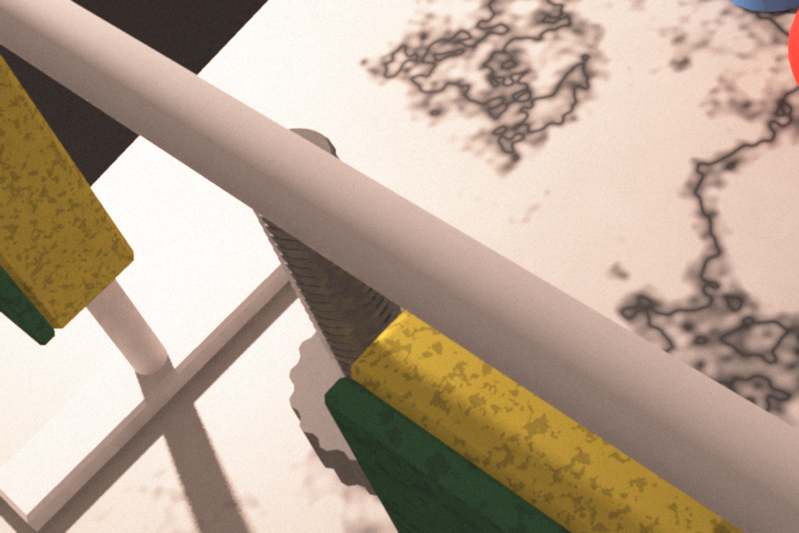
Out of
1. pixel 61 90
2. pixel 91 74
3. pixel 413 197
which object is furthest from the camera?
pixel 61 90

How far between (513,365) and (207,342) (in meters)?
0.35

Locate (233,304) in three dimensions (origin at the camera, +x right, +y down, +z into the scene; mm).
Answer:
(-70, 16, 533)

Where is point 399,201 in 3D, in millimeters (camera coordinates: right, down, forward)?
(0, -11, 206)

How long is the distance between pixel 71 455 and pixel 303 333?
0.11m

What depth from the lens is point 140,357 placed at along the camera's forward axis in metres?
0.51

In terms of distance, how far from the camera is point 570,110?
56.8 centimetres

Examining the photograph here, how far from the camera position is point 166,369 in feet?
1.71

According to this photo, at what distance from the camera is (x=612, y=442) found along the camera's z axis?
179 mm

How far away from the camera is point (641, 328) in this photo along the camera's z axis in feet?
1.62

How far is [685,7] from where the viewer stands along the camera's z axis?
58.9cm

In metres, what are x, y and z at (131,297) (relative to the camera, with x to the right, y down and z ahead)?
(-0.120, 0.014, 0.564)

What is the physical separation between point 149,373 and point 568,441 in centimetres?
34.7

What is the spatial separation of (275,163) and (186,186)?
390 mm

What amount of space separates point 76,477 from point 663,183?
27.1cm

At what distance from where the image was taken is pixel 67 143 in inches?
63.22

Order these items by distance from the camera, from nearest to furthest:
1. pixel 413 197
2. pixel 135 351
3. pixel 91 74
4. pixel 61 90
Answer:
pixel 91 74, pixel 135 351, pixel 413 197, pixel 61 90

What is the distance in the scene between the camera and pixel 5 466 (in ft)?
1.68

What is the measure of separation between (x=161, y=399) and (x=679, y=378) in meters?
0.37

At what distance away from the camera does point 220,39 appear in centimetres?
165.4

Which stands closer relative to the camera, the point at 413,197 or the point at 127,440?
the point at 127,440

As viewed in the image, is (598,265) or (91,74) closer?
(91,74)
